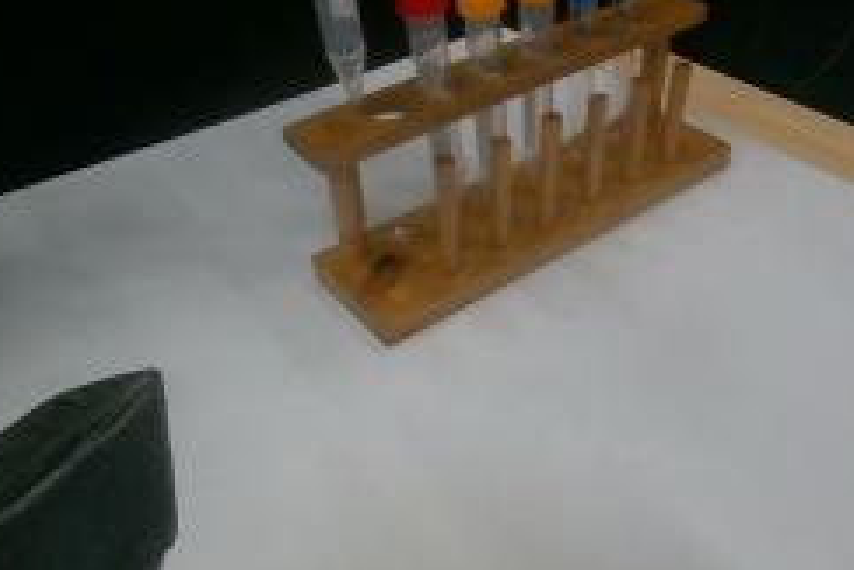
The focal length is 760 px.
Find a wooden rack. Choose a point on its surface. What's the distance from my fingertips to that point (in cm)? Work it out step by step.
Where the fingertips would meet: pixel (523, 414), depth ≈ 11.2 cm
Wooden rack: pixel (407, 267), depth ≈ 36.7 cm
Ahead = object depth - fingertip depth = 36.7 - 11.2 = 25.5 cm
Right of the fingertips ≈ -3.5 cm
Down from the fingertips ≈ -5.2 cm
Total distance = √(ahead² + right² + down²) = √(25.5² + (-3.5)² + (-5.2)²) = 26.3 cm
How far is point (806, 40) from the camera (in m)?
1.429
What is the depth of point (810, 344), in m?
0.338
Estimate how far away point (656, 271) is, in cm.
37.9
